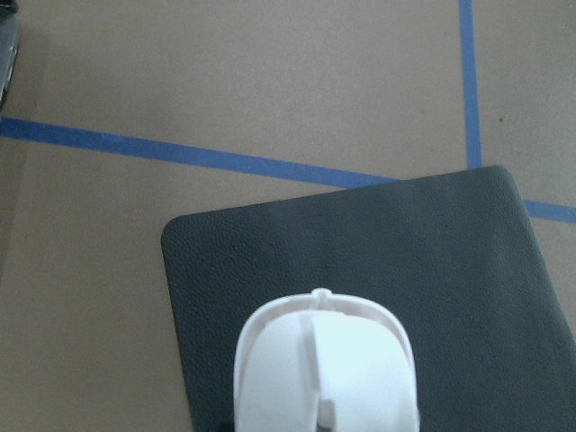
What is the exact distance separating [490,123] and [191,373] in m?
0.227

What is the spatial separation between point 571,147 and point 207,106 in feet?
0.769

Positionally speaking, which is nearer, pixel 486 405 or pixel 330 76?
pixel 486 405

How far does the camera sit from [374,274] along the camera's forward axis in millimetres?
218

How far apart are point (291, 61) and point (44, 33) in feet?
0.429

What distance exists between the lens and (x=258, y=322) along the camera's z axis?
182 millimetres

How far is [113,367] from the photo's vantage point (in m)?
0.183

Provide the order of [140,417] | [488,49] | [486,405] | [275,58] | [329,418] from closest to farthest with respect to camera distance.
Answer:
[329,418] < [140,417] < [486,405] < [275,58] < [488,49]

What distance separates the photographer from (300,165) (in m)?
0.227

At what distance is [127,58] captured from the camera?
0.727ft

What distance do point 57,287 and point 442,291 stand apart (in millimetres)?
189

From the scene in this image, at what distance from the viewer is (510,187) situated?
25.2 cm

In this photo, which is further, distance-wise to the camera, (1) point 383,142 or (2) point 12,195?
(1) point 383,142

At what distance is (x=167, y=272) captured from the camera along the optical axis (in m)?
0.197

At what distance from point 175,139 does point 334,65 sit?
4.14 inches

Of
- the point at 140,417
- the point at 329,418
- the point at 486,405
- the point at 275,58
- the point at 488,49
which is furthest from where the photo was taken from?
the point at 488,49

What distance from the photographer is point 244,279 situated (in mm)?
203

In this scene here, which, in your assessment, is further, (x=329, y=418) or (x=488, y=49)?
(x=488, y=49)

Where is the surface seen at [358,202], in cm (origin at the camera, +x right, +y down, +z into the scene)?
(3.8, -0.8, 22.7)

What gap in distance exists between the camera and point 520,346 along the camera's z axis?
22.5 cm

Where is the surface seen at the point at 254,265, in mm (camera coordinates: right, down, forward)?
(-17, 24, 206)

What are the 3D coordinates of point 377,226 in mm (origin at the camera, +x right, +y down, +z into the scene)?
(48, 5, 225)

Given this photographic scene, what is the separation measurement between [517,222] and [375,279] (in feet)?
0.325
